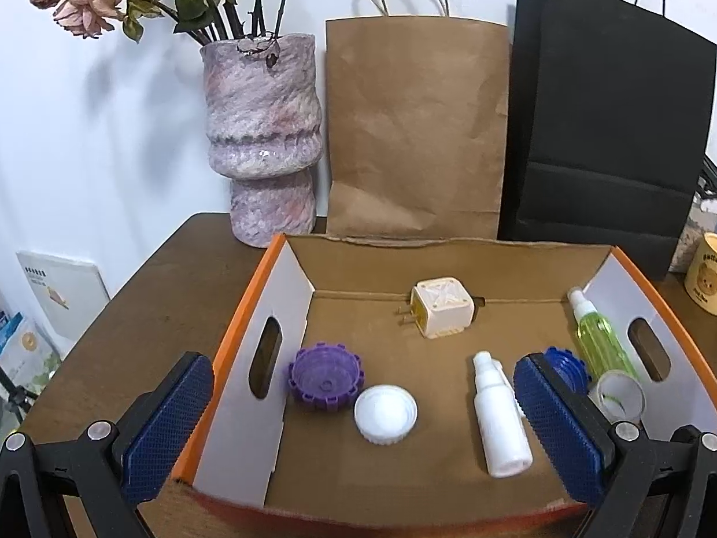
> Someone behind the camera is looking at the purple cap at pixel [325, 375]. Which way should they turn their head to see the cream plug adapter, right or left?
right
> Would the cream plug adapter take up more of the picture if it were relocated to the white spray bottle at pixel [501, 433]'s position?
yes
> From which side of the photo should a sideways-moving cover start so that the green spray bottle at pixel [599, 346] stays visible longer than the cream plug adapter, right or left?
left
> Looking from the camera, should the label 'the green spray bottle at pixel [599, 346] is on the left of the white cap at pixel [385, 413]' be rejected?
yes
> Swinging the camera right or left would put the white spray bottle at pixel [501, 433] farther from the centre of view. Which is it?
left
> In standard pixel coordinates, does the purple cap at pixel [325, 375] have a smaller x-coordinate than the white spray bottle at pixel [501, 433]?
yes
